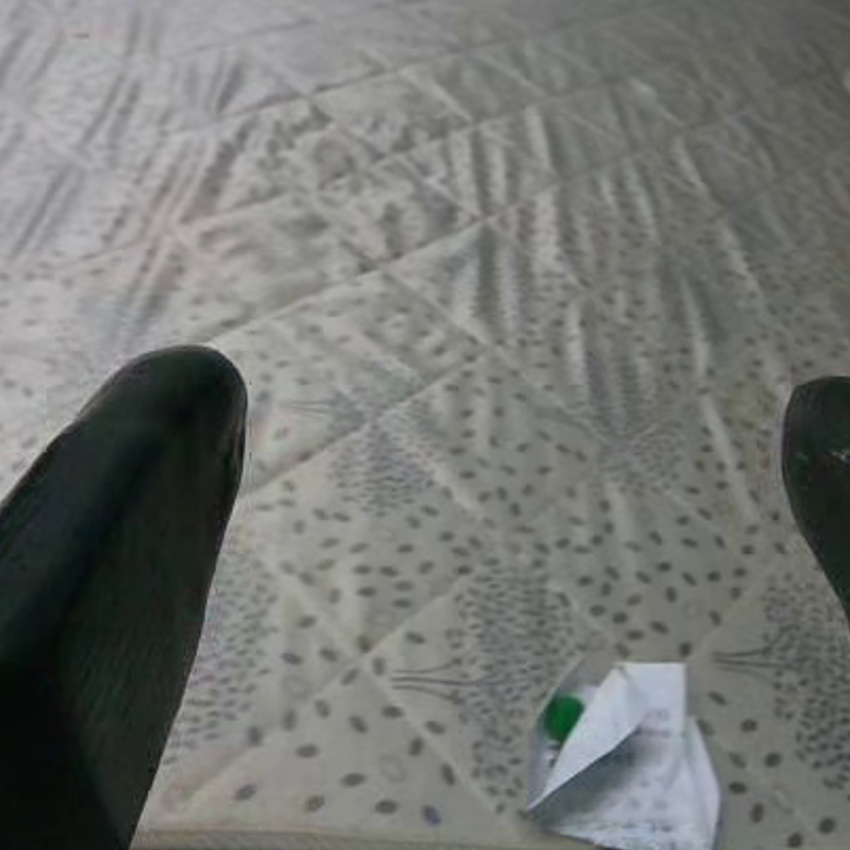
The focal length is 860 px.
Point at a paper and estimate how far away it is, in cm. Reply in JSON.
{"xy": [629, 785], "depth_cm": 35.5}
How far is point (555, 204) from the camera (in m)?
0.665
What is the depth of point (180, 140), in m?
0.621
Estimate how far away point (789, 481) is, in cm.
10.3
